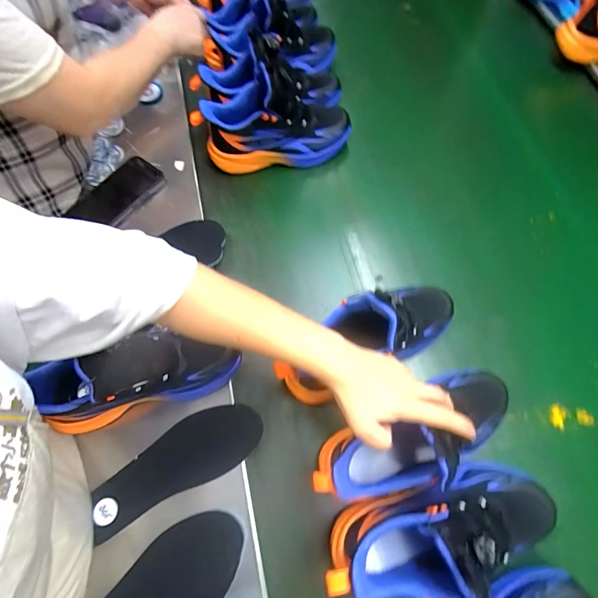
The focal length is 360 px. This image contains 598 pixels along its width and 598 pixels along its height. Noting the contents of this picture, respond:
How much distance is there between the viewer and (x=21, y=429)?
0.763ft

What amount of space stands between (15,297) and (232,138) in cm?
44.7

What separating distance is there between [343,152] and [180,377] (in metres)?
0.476

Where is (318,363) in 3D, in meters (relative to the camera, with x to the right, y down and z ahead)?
(0.017, 0.058, 0.320)

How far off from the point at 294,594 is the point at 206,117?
659mm

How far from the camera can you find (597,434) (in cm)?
46.7

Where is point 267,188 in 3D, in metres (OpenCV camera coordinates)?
(-0.056, -0.195, 0.630)

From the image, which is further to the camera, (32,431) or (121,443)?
(121,443)

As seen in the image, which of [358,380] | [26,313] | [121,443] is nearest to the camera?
[26,313]

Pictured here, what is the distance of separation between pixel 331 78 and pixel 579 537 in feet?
2.521

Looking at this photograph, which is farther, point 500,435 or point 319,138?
point 319,138

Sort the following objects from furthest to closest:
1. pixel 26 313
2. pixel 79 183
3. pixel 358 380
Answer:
pixel 79 183, pixel 358 380, pixel 26 313

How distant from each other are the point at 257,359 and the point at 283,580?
26.7 cm

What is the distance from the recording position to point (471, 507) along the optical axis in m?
0.371

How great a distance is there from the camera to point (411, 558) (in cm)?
39.4

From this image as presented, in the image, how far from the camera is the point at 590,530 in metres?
0.432

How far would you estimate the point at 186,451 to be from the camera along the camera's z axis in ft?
1.461

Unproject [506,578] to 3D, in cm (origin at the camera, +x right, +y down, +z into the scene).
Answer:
(23.0, 30.9, 39.5)

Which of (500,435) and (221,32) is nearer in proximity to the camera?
(500,435)

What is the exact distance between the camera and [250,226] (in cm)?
61.0

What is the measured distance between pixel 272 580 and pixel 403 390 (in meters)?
0.302

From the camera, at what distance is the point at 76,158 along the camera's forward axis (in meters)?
0.575

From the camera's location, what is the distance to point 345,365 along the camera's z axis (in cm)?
33.0
